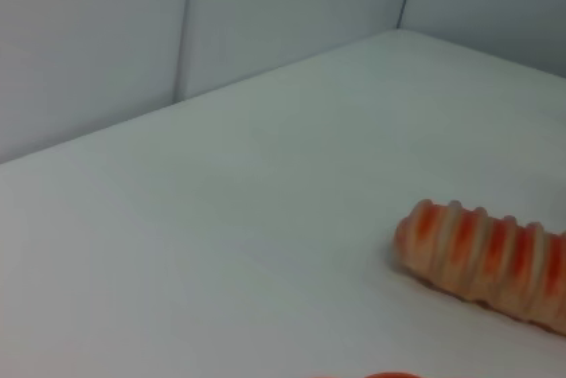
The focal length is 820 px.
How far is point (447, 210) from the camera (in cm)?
45.5
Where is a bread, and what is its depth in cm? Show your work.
Position in the image: (537, 275)
Edges: (519, 319), (547, 231)
Apparent span = sqrt((547 - 519)^2 + (319 - 231)^2) = 92 px
Physical span: about 5.0 cm
Distance from the camera = focal length * physical span / apparent span = 820 * 5.0 / 92 = 44.6 cm
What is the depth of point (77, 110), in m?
0.540
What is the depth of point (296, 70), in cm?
74.5
